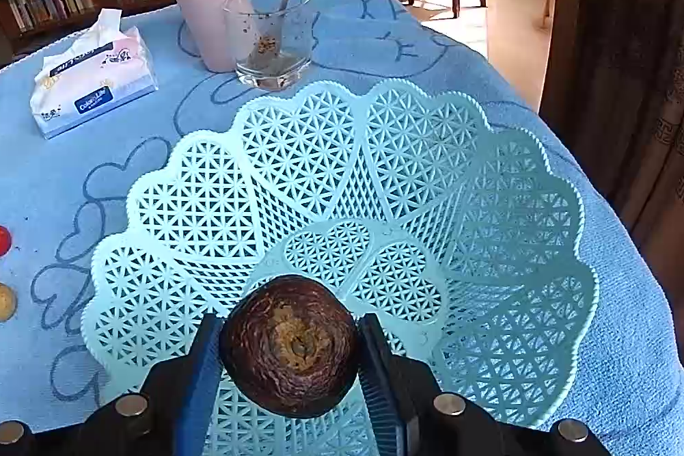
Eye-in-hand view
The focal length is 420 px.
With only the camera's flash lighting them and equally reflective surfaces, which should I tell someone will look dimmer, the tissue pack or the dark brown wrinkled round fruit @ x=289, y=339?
The tissue pack
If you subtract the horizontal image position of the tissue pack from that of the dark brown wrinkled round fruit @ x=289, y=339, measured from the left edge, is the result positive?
Yes
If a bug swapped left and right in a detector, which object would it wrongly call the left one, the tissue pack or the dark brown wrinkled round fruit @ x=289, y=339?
The dark brown wrinkled round fruit
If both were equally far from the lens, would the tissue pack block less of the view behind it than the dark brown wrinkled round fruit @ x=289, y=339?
No
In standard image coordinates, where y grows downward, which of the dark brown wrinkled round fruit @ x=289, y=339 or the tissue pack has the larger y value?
The dark brown wrinkled round fruit
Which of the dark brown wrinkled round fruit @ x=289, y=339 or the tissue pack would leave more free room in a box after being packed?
The dark brown wrinkled round fruit
